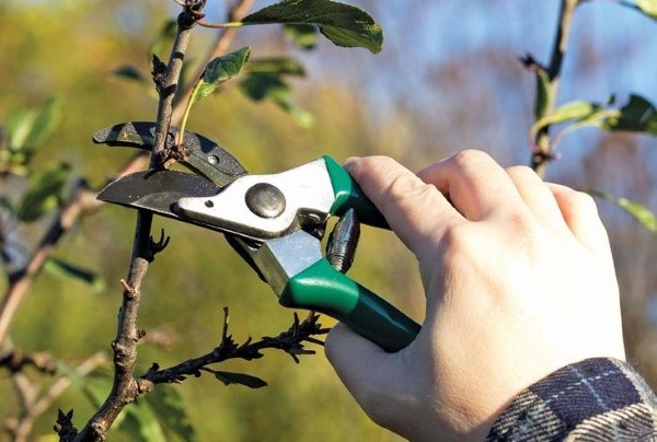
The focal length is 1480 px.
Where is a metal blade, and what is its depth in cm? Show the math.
Pixel: (191, 148)
Edge pixels: (99, 130), (245, 171)
Span in the image = sqrt((245 - 99)^2 + (171 - 130)^2) = 152 px
Physical span: about 6.2 cm
Depth = focal length * physical span / span in the image = 1480 * 6.2 / 152 = 60.4 cm
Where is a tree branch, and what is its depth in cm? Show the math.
Pixel: (239, 352)
Edge pixels: (138, 381), (326, 328)
Span in the image = sqrt((326 - 138)^2 + (381 - 328)^2) = 195 px
Physical span: about 7.2 cm
Depth = focal length * physical span / span in the image = 1480 * 7.2 / 195 = 54.6 cm
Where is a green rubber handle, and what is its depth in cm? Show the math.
Pixel: (349, 305)
Edge pixels: (291, 278), (414, 338)
Span in the image = sqrt((414 - 291)^2 + (338 - 278)^2) = 137 px
Physical span: about 5.3 cm
Depth = focal length * physical span / span in the image = 1480 * 5.3 / 137 = 57.3 cm
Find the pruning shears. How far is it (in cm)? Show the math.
Pixel: (268, 223)
Edge pixels: (104, 129), (417, 324)
Span in the image = sqrt((417 - 104)^2 + (324 - 129)^2) = 369 px
Physical span: about 14.6 cm
Depth = focal length * physical span / span in the image = 1480 * 14.6 / 369 = 58.6 cm
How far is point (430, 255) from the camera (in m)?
0.550
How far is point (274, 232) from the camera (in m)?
0.593
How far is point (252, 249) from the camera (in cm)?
59.5
